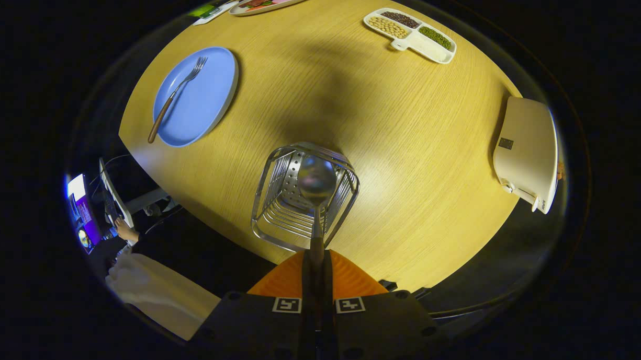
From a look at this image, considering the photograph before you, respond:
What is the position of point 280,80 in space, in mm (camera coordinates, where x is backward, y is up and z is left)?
(-194, 157, 55)

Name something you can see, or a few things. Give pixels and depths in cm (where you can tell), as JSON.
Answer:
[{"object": "round table", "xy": [398, 149], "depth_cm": 21.0}, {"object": "white divided dish", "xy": [425, 44]}, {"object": "cream-coloured appliance", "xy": [527, 151]}, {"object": "fork", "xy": [166, 106]}, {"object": "blue plate", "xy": [210, 101], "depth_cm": 19.6}, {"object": "wire cutlery holder", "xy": [273, 189]}]

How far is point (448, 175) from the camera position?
0.212 meters

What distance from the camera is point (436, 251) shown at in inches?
9.70

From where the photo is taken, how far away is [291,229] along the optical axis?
0.812 ft

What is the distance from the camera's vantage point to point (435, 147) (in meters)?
0.204

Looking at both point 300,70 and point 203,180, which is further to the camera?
point 203,180

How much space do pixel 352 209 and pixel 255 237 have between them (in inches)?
6.86

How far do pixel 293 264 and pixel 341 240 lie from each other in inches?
5.82

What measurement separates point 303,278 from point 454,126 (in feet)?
0.956

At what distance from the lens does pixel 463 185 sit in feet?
0.701

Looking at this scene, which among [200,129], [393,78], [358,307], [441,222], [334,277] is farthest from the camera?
[441,222]

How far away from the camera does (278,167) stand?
8.08 inches

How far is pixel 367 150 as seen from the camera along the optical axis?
8.37 inches

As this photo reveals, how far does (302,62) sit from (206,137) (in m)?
0.190

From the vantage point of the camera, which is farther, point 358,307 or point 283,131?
point 283,131

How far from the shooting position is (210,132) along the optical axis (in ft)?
0.707

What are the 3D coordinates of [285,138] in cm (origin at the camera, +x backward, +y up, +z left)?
(-21.5, 6.3, 4.5)
